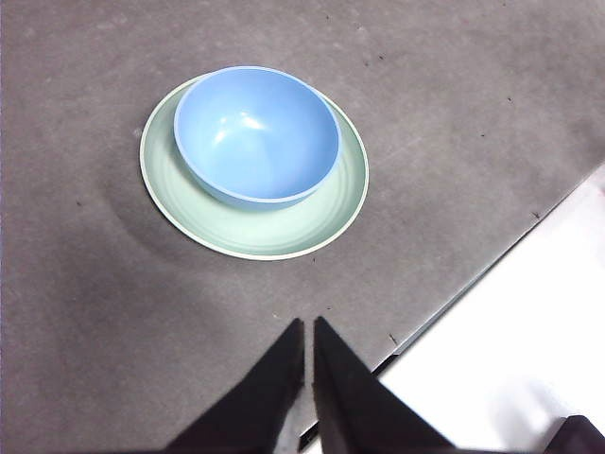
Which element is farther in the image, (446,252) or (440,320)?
(446,252)

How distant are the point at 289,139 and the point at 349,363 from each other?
13.40 inches

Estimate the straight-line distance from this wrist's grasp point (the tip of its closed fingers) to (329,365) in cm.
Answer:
3.1

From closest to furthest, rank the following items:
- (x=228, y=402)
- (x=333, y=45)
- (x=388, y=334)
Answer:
(x=228, y=402)
(x=388, y=334)
(x=333, y=45)

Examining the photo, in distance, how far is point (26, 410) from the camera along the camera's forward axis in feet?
0.927

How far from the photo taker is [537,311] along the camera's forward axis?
0.401 metres

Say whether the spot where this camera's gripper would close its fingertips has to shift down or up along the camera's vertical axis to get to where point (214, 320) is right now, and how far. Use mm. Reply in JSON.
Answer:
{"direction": "down", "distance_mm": 43}

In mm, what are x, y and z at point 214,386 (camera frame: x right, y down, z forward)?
(-70, 116, 314)

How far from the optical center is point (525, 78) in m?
0.550

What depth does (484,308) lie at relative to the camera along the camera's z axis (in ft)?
1.281

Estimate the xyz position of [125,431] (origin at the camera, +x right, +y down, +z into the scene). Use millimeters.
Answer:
(-124, 138, 290)

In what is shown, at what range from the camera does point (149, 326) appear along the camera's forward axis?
32.2 centimetres

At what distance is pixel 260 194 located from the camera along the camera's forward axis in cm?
38.8

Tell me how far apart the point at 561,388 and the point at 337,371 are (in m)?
0.370

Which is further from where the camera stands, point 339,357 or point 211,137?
point 211,137

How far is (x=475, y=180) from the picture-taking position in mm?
456

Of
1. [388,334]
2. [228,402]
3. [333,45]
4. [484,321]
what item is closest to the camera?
[228,402]

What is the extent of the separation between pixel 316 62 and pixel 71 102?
0.251m

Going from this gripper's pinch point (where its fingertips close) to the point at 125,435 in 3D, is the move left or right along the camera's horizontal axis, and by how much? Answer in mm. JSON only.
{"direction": "left", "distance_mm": 124}

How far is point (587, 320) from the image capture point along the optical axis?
409mm

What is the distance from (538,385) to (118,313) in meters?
0.348

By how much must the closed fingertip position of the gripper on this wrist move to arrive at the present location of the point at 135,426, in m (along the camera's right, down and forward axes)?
(-0.119, 0.105, 0.170)

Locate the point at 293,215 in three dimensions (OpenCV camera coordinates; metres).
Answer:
(-0.015, -0.011, 0.386)

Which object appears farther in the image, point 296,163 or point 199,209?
point 296,163

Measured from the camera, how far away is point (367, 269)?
383mm

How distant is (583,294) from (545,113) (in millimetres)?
234

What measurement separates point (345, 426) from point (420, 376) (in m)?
0.302
